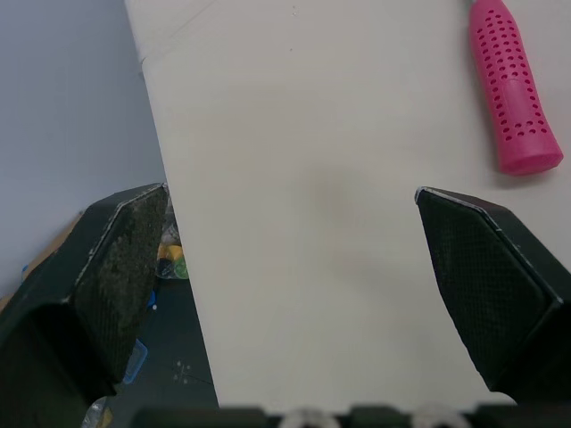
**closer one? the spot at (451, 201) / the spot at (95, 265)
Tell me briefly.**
The spot at (95, 265).

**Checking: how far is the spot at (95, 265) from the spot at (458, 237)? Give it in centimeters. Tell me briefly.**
Best guess: 7.5 centimeters.

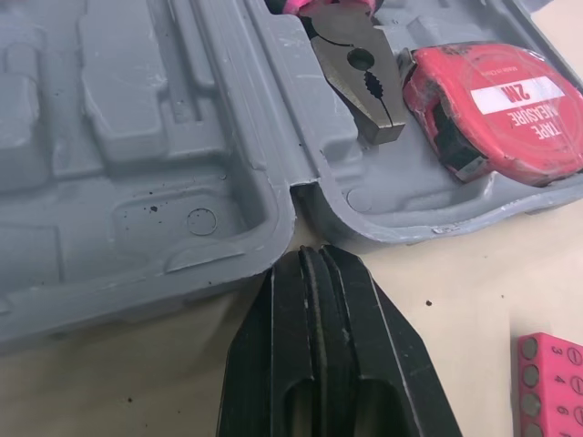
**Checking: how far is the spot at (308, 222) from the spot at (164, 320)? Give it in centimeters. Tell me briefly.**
Best guess: 4.7 centimeters.

